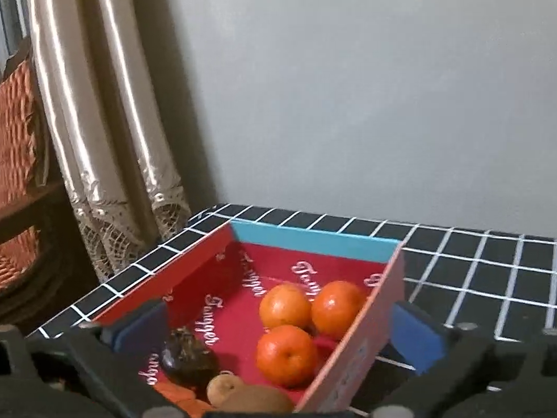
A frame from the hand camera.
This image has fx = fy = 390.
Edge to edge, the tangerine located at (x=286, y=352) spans 4.0 cm.
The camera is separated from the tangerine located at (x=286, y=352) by 23.3 cm.
